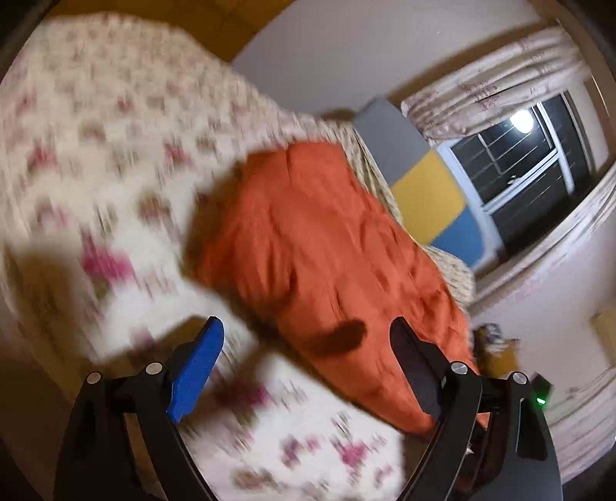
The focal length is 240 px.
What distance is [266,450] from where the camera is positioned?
101 mm

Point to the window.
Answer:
(528, 162)

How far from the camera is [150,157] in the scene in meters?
0.146

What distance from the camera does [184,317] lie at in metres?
0.113

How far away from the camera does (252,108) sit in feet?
1.227

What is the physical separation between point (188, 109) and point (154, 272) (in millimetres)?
235

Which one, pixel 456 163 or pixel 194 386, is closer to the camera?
pixel 194 386

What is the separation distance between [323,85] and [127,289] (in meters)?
1.533

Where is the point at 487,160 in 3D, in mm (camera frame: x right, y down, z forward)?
(1334, -721, 1283)

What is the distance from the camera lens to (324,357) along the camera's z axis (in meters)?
0.129

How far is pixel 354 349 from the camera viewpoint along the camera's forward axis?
0.124 meters

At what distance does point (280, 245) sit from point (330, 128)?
1043mm

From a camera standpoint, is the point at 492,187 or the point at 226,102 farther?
the point at 492,187

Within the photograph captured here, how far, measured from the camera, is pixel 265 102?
0.447m

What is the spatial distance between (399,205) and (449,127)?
1.916ft

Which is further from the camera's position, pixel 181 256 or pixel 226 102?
pixel 226 102

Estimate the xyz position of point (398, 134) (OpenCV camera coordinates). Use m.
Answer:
(0.444, -0.603, 1.001)

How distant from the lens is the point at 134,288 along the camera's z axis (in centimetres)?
9.8
